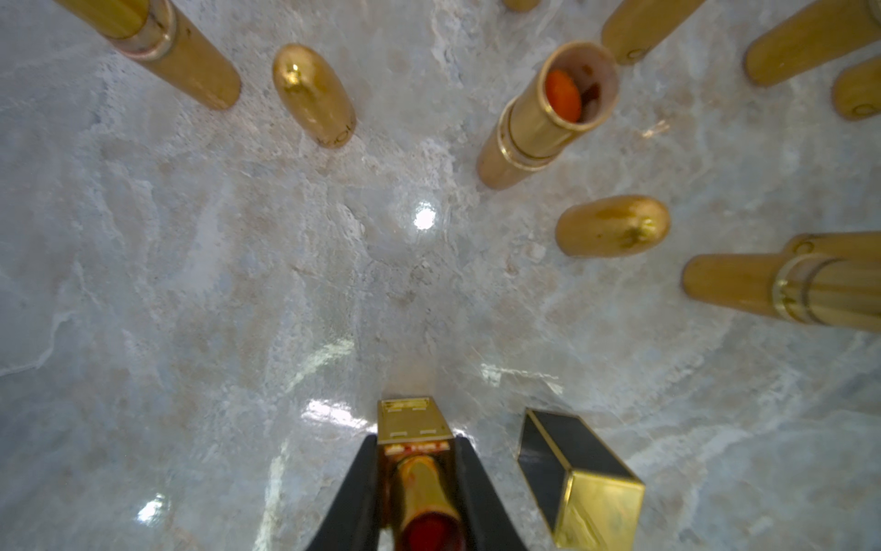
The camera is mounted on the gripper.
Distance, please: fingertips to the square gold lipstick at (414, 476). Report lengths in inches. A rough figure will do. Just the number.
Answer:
1
